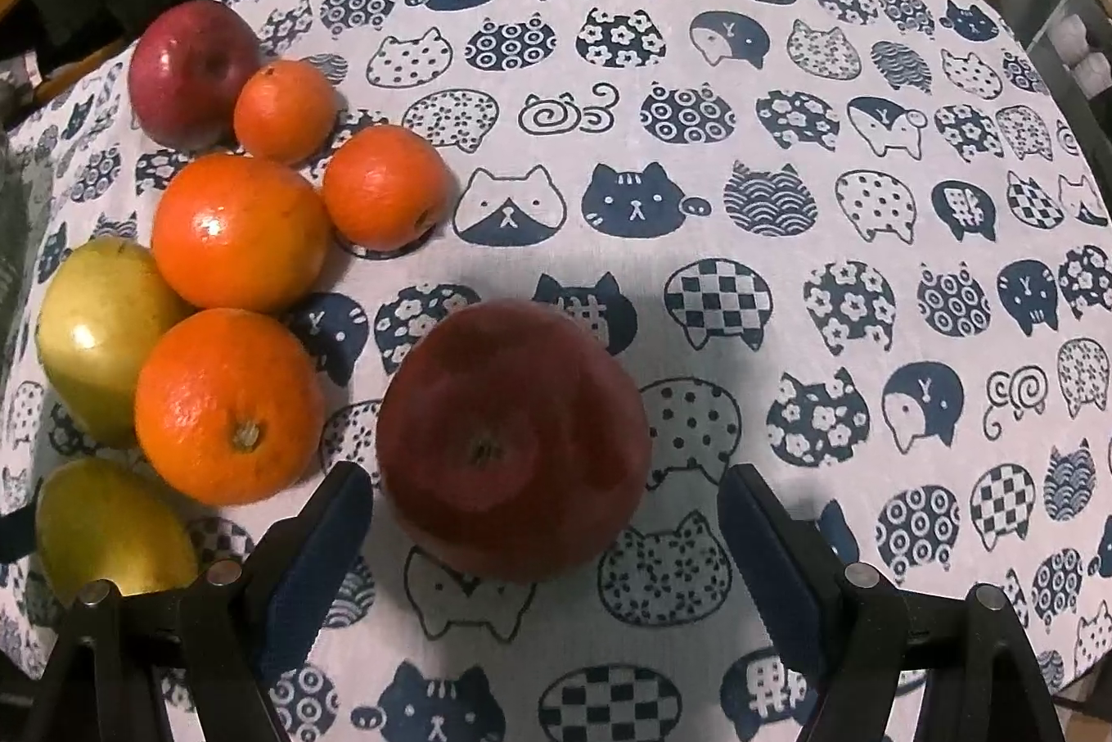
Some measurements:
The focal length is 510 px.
Is the breadth of the red apple at x=510, y=428 smaller than 29 millimeters?
=> No.
Which is nearest the camera out of the red apple at x=510, y=428 and the cat-print cloth?
=> The red apple.
How distant is the red apple at x=510, y=428 from the cat-print cloth at x=802, y=184?
=> 160 millimeters.
